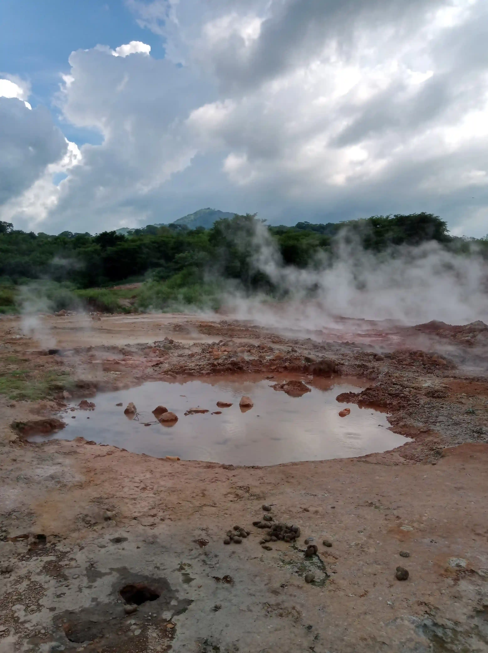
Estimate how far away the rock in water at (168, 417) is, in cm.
683.2
